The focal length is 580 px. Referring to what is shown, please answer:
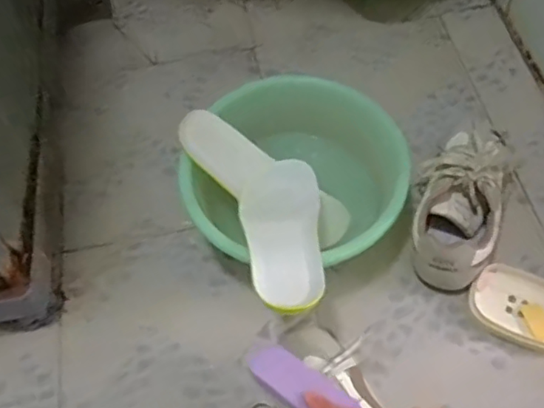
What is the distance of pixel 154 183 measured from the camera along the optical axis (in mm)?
784

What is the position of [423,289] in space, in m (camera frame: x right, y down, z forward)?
(0.178, 0.100, 0.674)

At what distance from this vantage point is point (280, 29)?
87.2cm

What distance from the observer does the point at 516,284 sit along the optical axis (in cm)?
65.8

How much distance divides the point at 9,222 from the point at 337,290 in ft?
1.214

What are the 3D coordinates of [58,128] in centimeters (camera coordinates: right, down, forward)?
(-30.3, -10.8, 82.7)

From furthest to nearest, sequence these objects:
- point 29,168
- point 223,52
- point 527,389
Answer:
1. point 223,52
2. point 29,168
3. point 527,389

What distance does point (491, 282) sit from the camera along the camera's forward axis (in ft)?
2.165

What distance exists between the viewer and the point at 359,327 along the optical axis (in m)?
0.660

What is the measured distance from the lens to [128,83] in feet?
2.832

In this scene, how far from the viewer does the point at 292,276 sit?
54.7cm

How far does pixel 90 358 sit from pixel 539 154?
0.618 m

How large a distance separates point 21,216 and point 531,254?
591 millimetres

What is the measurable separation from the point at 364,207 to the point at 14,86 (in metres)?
0.432

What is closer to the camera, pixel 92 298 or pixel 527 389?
pixel 527 389

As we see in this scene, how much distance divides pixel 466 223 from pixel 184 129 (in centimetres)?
34.1

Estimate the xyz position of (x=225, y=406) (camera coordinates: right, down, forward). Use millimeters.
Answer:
(-50, 217, 621)

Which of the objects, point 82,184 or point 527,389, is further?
point 82,184

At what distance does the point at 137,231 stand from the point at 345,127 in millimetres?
295

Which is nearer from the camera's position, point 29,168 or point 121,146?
point 29,168

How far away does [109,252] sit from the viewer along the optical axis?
728mm

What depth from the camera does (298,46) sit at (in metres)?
0.855

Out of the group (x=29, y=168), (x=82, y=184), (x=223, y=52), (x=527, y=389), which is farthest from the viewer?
(x=223, y=52)
